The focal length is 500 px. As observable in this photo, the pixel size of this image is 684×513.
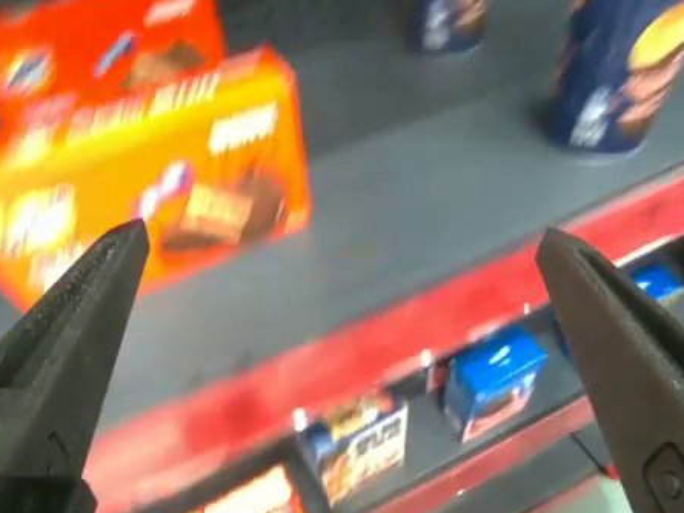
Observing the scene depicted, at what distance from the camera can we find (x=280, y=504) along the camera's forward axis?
1.713 ft

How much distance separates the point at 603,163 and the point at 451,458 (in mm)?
439

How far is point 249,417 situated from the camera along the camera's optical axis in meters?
0.27

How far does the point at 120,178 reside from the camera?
24.3cm

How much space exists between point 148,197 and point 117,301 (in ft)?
0.57

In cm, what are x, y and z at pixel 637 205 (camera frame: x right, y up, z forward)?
(18.7, 3.2, 33.6)

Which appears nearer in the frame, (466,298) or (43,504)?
(43,504)

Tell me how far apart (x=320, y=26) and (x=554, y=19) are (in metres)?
0.23

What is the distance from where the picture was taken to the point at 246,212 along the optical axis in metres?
0.30

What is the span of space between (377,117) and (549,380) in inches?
18.72

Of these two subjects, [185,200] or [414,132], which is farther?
[414,132]

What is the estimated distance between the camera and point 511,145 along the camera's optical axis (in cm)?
37.3

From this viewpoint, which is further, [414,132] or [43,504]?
[414,132]

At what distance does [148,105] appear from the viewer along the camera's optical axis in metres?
0.24

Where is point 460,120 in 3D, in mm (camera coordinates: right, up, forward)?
(90, 104, 396)

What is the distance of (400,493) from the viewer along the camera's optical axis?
0.62 metres

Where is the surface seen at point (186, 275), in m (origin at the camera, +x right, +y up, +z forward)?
(-0.095, -0.012, 0.305)

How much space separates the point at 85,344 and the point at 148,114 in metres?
0.18

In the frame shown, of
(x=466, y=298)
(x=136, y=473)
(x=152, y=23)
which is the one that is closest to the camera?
(x=136, y=473)

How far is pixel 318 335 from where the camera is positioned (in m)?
0.27

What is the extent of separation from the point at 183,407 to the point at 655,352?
216 millimetres

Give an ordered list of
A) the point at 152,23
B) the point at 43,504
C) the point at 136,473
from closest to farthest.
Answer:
the point at 43,504 → the point at 136,473 → the point at 152,23

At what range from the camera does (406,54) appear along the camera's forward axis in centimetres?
46.8
